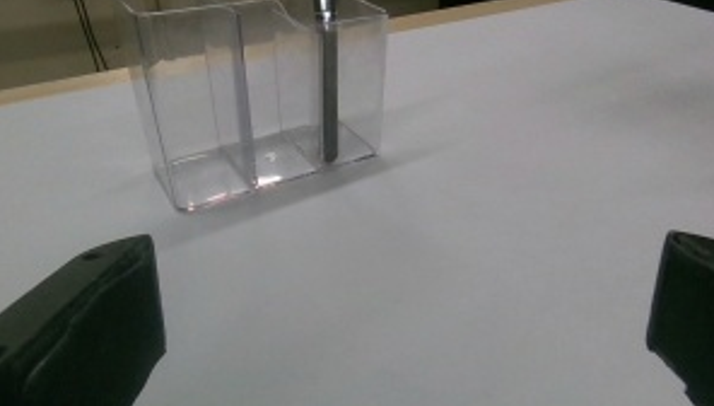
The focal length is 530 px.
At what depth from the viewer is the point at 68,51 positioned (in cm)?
131.1

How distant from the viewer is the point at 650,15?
58.7 cm

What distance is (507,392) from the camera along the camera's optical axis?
18.8 cm

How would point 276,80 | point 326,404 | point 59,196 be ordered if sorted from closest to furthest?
point 326,404 → point 276,80 → point 59,196

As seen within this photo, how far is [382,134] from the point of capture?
0.349 metres

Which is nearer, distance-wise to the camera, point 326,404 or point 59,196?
point 326,404

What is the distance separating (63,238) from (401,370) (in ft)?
0.583

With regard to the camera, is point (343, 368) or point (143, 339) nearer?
point (143, 339)

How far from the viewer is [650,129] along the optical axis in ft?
1.188

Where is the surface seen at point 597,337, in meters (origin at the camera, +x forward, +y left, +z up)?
(0.211, -0.098, -0.054)

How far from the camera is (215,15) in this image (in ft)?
0.749

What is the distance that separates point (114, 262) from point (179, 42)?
6.79 inches

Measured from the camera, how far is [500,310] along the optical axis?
221 mm

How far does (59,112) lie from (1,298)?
18.7 cm

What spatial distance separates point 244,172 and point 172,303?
3.29 inches

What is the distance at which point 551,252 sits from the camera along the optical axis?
0.832ft

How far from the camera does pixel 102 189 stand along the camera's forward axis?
11.38 inches

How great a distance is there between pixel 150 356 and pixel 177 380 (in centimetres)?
11.8

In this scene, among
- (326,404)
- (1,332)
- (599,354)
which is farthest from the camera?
(599,354)

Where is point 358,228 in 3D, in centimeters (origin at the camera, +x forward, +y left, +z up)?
(26.6, -0.1, -1.3)

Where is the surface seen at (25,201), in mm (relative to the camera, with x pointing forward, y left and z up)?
(279, 179, 1)

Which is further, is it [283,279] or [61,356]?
[283,279]

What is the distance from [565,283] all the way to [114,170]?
25.3 cm
